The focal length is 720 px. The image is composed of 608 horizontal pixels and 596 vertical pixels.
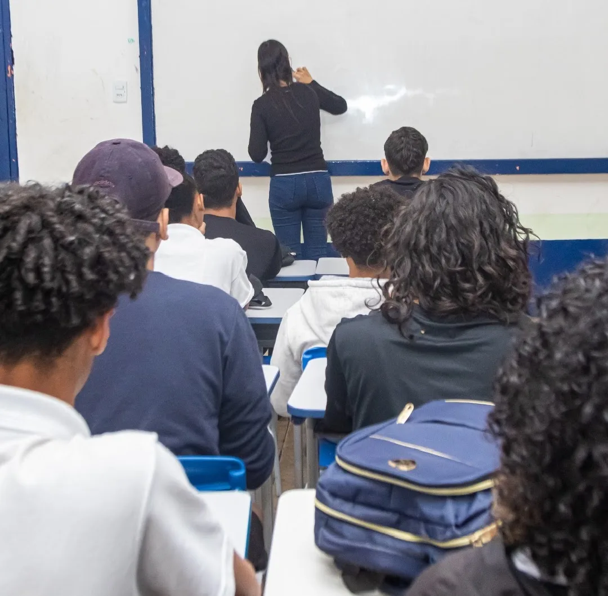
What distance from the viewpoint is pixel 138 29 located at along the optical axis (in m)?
4.41

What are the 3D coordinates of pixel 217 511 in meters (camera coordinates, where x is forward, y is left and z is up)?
(1.12, 0.13, -0.33)

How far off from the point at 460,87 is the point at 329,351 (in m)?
3.33

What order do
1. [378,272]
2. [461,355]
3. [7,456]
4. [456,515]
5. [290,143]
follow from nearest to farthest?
[7,456] < [456,515] < [461,355] < [378,272] < [290,143]

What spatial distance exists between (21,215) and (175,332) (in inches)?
20.4

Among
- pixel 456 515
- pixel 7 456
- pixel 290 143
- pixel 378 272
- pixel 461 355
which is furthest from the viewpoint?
pixel 290 143

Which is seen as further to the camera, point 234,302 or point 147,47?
point 147,47

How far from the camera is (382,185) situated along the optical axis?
2.55 m

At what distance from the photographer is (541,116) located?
435 cm

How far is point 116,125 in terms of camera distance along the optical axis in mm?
4566

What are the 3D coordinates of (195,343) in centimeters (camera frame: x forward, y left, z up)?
(130, 20, -8)

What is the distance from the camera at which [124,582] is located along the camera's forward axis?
0.67 metres

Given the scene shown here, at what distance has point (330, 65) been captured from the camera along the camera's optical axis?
4363 mm

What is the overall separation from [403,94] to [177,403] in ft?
11.5

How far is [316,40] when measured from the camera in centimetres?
434

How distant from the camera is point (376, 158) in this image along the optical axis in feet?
14.6

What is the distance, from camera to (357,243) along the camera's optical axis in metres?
2.06

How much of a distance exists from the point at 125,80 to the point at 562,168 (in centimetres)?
276

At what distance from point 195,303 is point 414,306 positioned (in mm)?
418

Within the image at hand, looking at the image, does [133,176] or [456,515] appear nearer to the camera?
[456,515]

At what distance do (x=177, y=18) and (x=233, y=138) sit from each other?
79 cm

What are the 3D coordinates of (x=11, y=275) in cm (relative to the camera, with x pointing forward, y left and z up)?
(76, 31, 2)

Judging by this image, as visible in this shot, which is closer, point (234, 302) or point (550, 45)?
point (234, 302)
